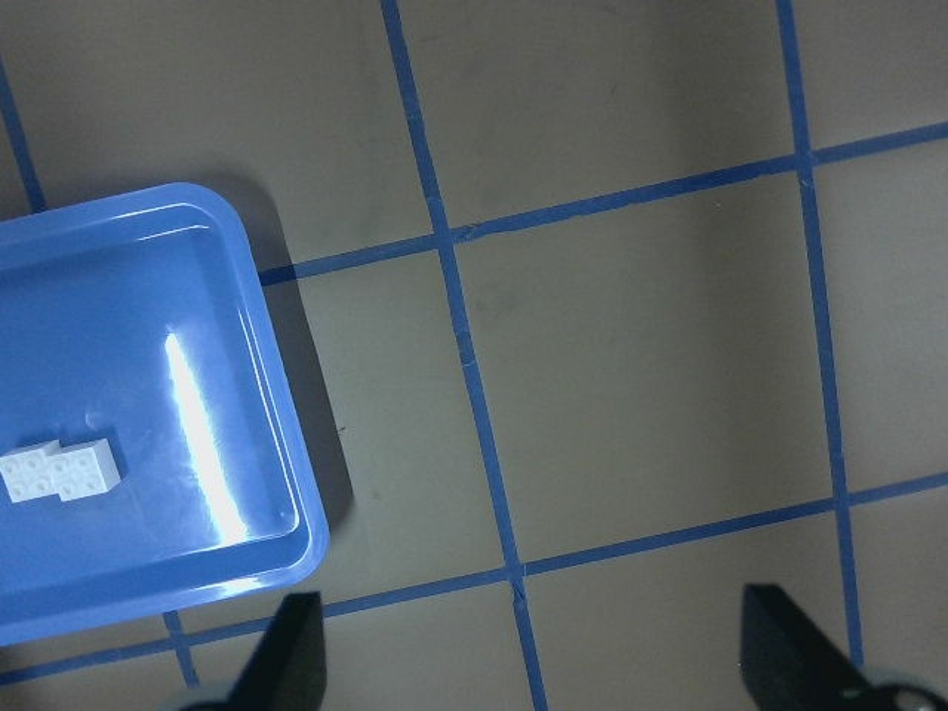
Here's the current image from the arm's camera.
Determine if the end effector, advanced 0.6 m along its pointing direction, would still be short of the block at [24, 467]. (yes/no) No
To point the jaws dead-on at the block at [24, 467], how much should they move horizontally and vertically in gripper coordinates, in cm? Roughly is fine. Left by 31 cm, then down by 5 cm
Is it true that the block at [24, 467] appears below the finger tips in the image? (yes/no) No
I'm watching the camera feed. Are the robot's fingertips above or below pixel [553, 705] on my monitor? Above
